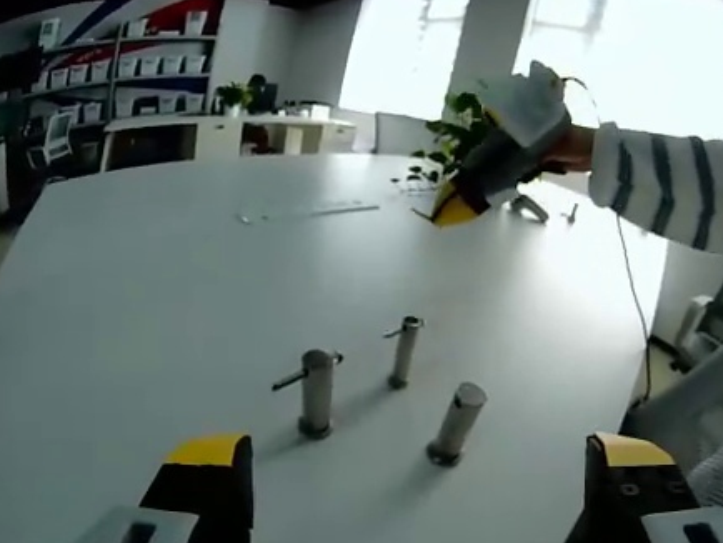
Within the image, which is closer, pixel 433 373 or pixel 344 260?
pixel 433 373

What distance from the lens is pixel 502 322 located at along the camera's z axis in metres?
0.394

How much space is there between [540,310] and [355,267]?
258 millimetres

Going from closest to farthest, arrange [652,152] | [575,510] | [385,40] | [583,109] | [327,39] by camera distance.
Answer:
[575,510] → [652,152] → [583,109] → [385,40] → [327,39]

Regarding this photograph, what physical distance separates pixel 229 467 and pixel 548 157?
34.7cm

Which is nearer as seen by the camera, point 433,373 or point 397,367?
point 397,367

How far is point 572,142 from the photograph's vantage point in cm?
28.4

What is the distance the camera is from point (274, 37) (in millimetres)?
4448

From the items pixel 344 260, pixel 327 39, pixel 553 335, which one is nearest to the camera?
pixel 553 335

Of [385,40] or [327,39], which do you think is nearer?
[385,40]

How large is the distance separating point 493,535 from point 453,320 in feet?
0.821

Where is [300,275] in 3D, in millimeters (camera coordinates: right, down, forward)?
(-75, 5, 432)

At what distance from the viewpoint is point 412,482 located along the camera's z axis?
0.660 feet

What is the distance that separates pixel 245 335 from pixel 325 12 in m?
5.354

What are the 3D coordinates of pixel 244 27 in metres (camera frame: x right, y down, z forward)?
(-1.854, -3.546, 4.095)

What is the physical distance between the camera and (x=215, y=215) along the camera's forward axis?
1.900 ft

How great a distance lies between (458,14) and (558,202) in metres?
2.556

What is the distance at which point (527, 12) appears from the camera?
80.99 inches

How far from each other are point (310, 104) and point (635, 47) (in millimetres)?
3253

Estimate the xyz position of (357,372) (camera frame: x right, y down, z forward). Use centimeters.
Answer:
(-0.5, 8.6, 29.4)

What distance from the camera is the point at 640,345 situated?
377 millimetres

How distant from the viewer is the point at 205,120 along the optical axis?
2.481 m

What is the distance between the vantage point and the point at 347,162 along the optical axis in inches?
46.20
